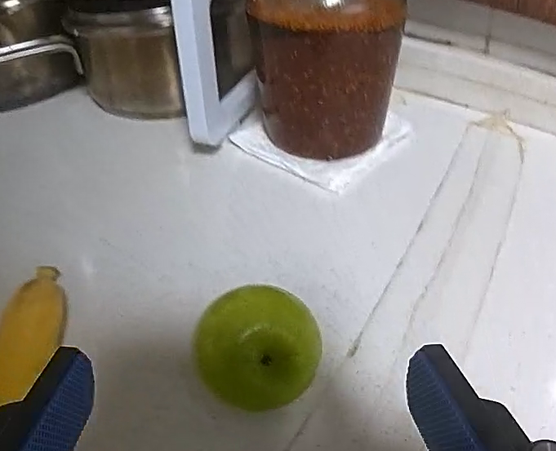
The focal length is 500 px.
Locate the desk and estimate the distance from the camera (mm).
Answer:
(528, 292), 247 mm

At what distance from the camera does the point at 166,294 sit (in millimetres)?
253

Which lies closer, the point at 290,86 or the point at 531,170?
the point at 290,86

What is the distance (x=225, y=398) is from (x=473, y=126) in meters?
0.295

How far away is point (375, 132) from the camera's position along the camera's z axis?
1.086 ft

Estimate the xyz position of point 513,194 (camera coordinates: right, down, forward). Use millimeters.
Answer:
(157, -20, 308)

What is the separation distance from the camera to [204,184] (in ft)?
1.057

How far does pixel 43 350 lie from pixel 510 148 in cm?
33.8

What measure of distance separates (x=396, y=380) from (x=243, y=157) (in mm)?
192

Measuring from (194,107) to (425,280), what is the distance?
174 mm

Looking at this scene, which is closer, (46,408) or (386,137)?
(46,408)

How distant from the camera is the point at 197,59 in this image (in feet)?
0.936

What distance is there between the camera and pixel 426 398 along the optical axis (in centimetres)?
10.2

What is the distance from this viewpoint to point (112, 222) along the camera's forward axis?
296mm

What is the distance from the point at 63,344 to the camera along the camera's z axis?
0.748 ft

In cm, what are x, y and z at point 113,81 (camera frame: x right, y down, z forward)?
(-12.7, -11.2, 36.5)

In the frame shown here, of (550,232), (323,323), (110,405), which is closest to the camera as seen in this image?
(110,405)

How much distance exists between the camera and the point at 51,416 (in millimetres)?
86

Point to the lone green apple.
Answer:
(256, 347)
